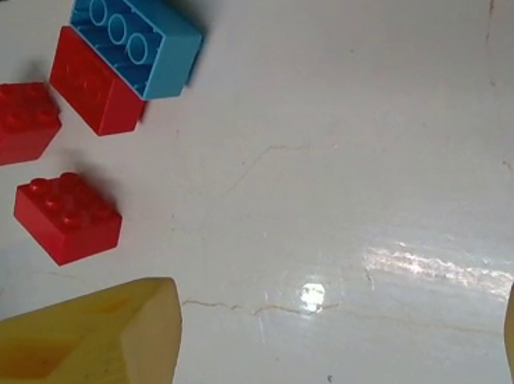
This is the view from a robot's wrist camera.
(1) To measure how far the red lego @ (74, 223) is from the gripper, holding the tape's zero end at the red lego @ (74, 223), which way would the tape run as seen from the camera, right or left?
Solution: right
(2) Gripper's leading side when heading for the small blue brick @ (145, 41), camera view: left or right?
Solution: left
